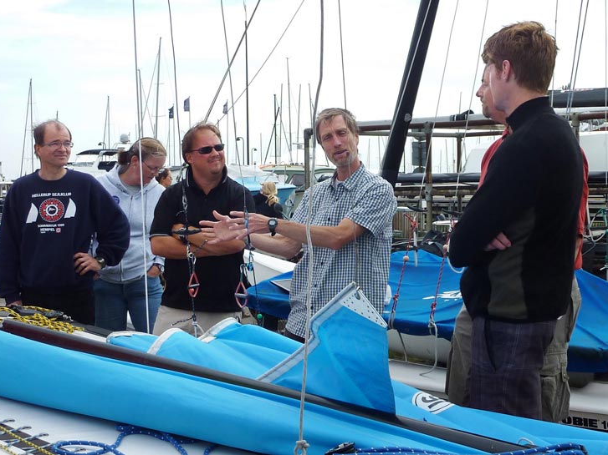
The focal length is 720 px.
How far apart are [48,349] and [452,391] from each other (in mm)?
1331

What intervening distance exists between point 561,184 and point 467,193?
5.64 m

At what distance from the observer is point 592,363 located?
3.36 meters

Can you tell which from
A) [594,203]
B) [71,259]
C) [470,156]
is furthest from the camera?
[470,156]

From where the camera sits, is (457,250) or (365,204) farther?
(365,204)

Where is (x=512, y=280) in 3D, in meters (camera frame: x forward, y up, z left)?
(2.14, -0.16, -0.62)

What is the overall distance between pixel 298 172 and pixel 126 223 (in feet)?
46.3

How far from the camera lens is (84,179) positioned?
3.87 metres

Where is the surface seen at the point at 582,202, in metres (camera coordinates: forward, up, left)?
(2.70, 0.09, -1.05)

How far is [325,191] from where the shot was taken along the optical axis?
10.5ft

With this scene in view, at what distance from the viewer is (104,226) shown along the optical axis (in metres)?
3.97

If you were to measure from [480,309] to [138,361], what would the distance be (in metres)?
1.03

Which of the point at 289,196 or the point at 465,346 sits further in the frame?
the point at 289,196

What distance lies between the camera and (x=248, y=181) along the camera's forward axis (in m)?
14.6

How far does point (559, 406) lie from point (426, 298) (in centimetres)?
190

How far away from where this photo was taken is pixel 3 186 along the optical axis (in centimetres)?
2921

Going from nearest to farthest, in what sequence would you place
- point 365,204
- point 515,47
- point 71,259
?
point 515,47 → point 365,204 → point 71,259

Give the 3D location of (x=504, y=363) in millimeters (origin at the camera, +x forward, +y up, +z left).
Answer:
(2205, -419, -617)

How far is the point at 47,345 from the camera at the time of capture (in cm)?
202

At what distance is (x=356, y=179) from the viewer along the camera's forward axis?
9.97 feet

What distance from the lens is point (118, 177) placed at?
445 centimetres

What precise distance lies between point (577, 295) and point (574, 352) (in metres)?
0.85
